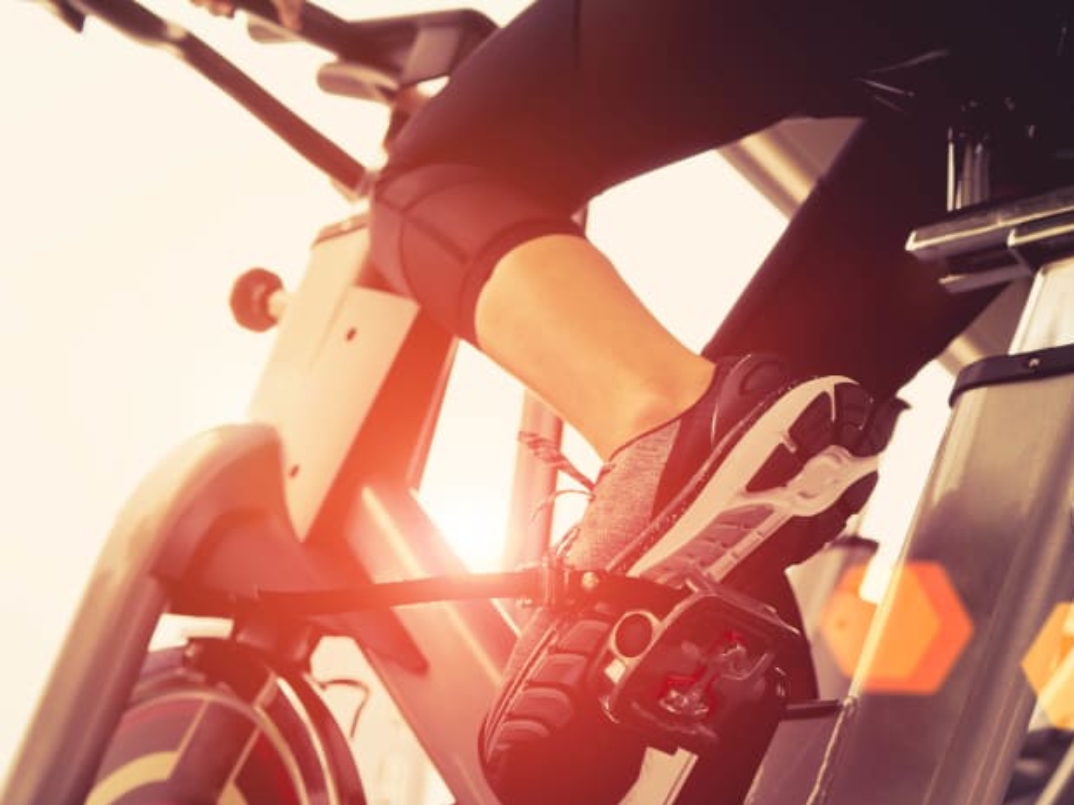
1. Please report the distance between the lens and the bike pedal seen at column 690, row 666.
approximately 0.819 m
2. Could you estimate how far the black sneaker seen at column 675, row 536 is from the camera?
approximately 0.869 m
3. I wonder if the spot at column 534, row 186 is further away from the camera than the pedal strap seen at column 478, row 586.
yes
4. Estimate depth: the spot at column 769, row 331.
approximately 1.180 m
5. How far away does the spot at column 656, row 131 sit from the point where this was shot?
approximately 0.986 m
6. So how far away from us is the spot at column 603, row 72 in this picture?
approximately 0.971 m
